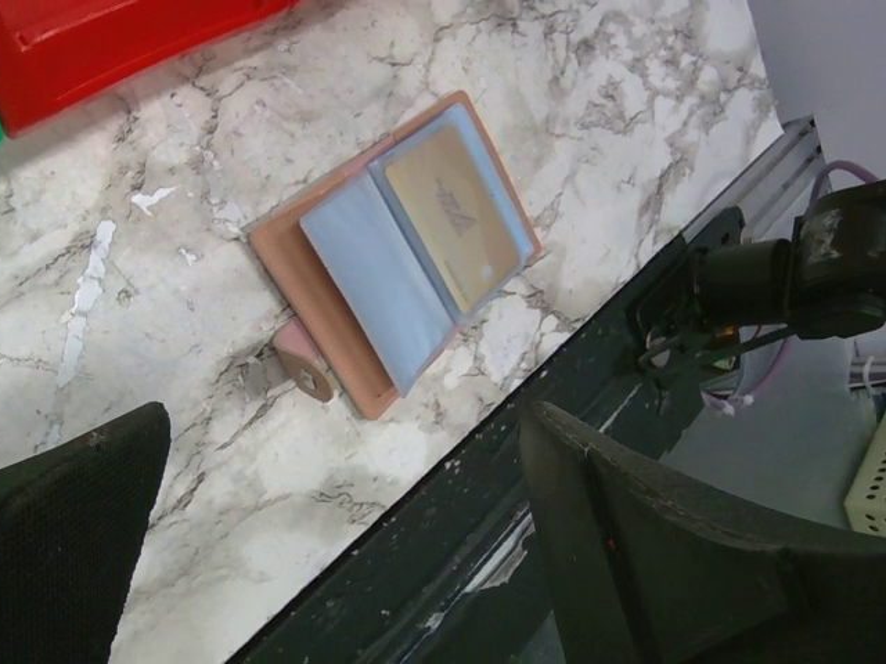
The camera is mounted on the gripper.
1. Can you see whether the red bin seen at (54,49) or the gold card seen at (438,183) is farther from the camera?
The gold card.
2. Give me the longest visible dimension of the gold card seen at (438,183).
Approximately 3.3 inches.
